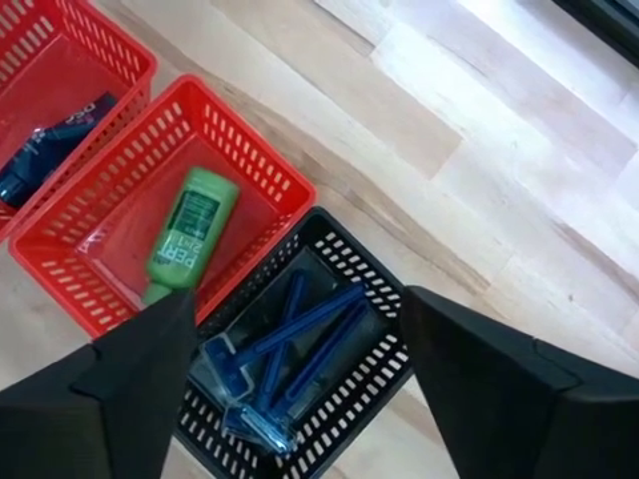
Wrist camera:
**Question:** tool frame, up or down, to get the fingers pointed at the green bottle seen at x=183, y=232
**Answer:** Down.

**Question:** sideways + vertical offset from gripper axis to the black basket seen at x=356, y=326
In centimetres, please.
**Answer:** 5.3 centimetres right; 11.1 centimetres down.

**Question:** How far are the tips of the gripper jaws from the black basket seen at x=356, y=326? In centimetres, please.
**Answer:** 20.9 centimetres.

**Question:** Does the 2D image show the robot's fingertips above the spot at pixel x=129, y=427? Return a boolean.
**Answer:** True.

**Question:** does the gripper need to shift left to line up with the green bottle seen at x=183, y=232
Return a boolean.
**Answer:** True

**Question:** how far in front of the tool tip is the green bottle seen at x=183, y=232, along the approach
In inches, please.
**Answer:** 6.7 inches.

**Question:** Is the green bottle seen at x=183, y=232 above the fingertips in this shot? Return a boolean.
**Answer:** True.

